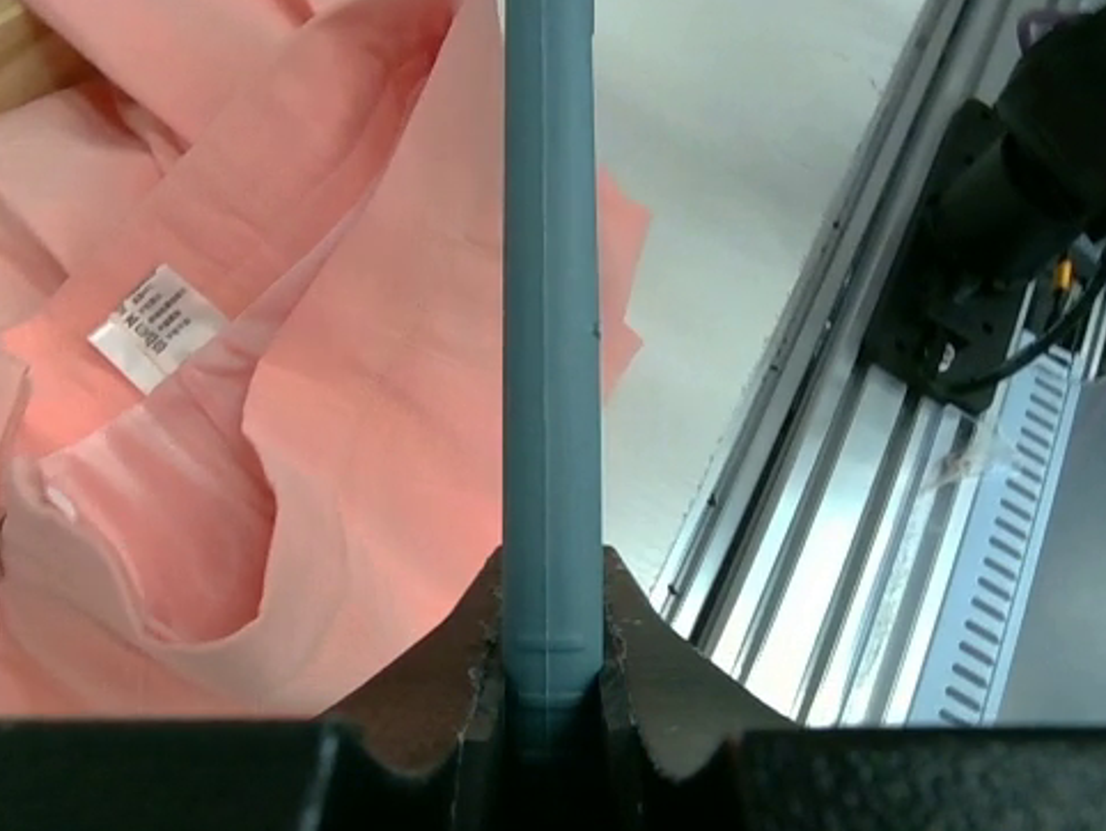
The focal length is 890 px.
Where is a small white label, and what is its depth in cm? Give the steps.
Location: (161, 320)
Opposite edges: (119, 368), (195, 292)
Apparent span = sqrt((195 - 119)^2 + (368 - 292)^2) = 107 px
True span ≈ 3.7 cm
Depth = focal length * true span / apparent span = 890 * 3.7 / 107 = 30.8 cm
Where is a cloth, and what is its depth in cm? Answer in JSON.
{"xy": [60, 542], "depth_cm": 24.0}
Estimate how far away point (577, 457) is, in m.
0.096
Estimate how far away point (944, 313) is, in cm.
44.4
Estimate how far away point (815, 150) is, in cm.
49.3
